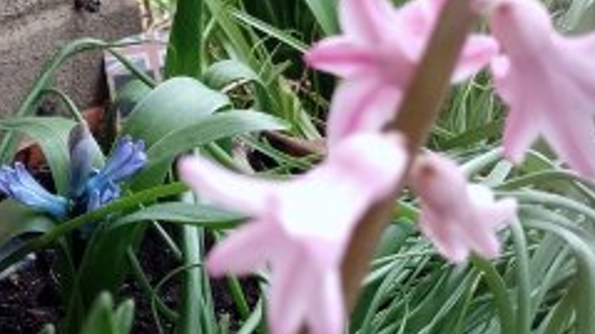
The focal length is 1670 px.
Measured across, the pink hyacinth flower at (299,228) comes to 0.033 m.
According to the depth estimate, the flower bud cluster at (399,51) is 0.287 m from the camera.
